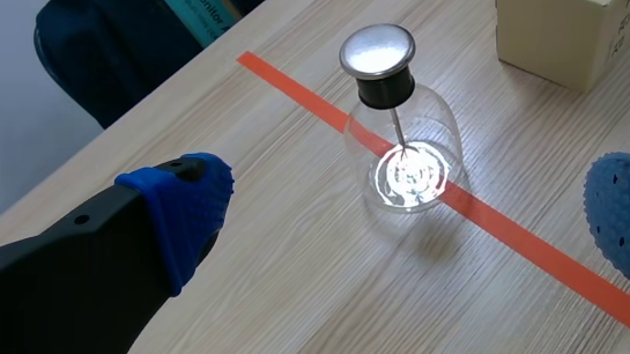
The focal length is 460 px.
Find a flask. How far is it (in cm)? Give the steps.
Pixel: (401, 133)
Opposite edges: (345, 135), (445, 101)
Size in pixels = √((445 − 345)² + (135 − 101)²) = 106 px
Real size ≈ 8.2 cm
Distance = focal length × real size / size in pixels = 460 × 8.2 / 106 = 35.6 cm
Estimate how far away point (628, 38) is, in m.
0.430
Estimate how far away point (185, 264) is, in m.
0.097
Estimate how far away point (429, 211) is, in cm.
39.0
